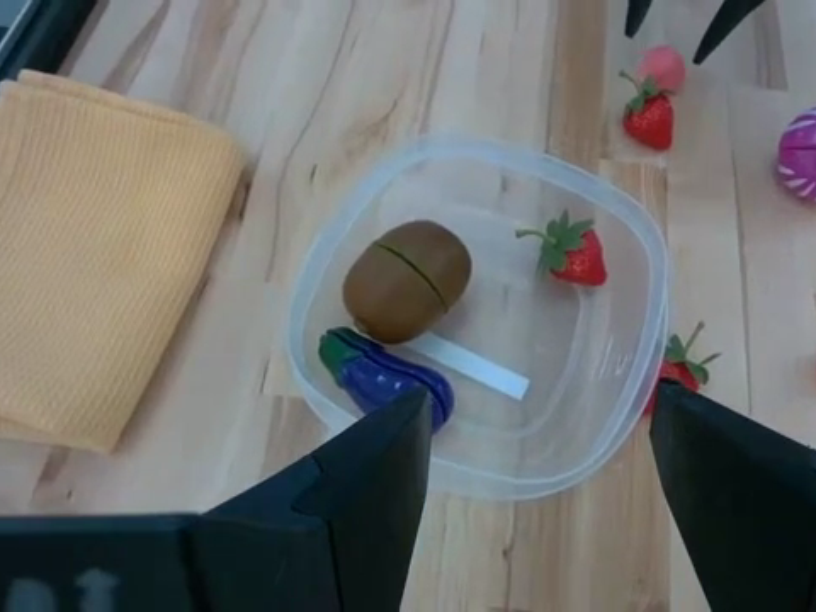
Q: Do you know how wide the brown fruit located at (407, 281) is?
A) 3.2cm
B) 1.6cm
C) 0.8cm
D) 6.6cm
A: D
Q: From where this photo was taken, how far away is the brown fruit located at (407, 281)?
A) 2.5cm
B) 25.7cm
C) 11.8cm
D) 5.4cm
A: B
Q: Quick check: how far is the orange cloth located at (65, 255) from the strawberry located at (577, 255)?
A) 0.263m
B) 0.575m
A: A
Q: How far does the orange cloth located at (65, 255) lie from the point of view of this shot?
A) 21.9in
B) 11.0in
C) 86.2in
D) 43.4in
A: B
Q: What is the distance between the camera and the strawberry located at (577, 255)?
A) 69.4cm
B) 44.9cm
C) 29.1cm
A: C
